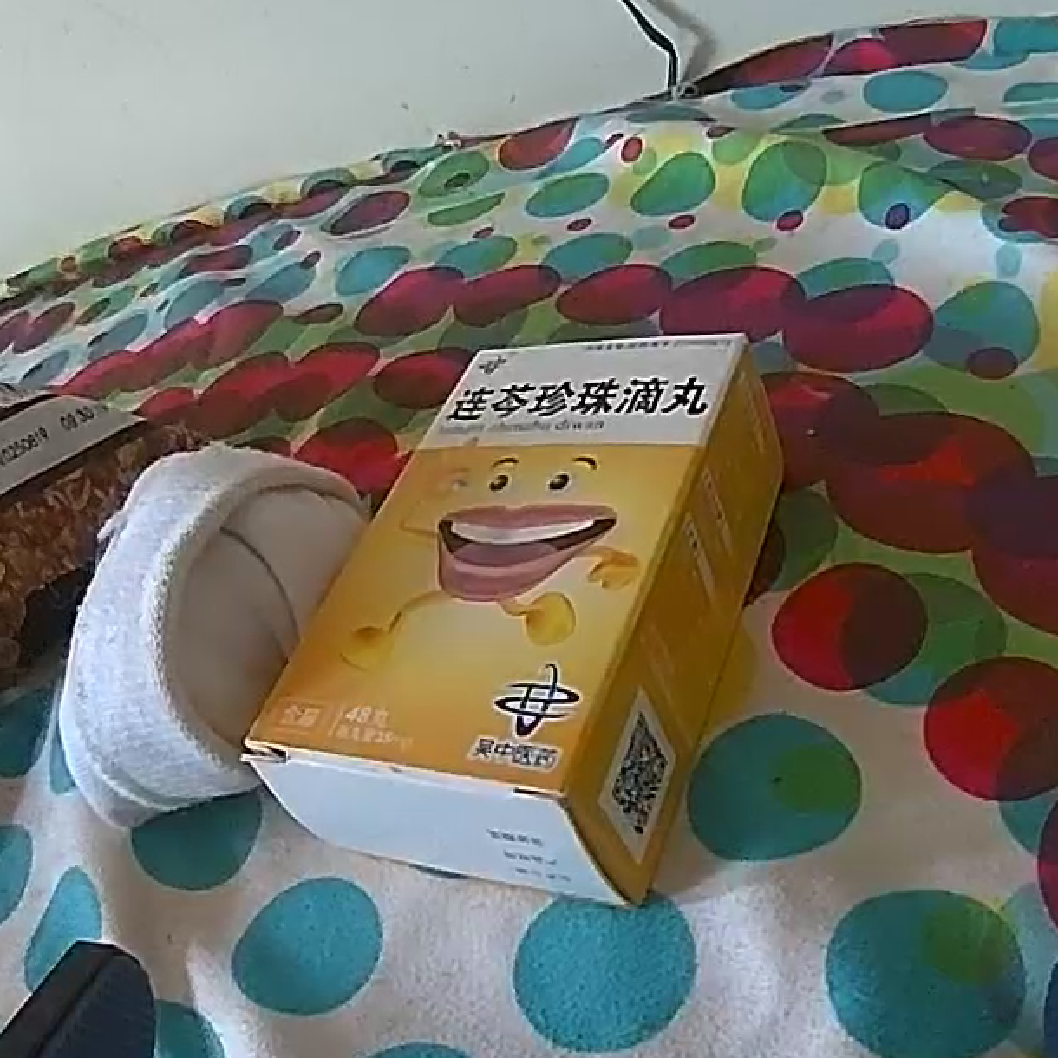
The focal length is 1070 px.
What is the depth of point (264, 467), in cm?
15.5
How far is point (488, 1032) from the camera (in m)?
0.132
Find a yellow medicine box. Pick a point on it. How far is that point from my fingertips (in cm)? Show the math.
Where the fingertips would meet: pixel (607, 940), depth ≈ 12.9 cm
Yellow medicine box: pixel (500, 684), depth ≈ 13.0 cm
Forward = object depth - fingertip depth = 13.0 - 12.9 = 0.1 cm
Right of the fingertips ≈ -1.3 cm
Down from the fingertips ≈ -3.2 cm
Straight-line distance = √(forward² + right² + down²) = √(0.1² + (-1.3)² + (-3.2)²) = 3.5 cm
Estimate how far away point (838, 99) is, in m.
0.269
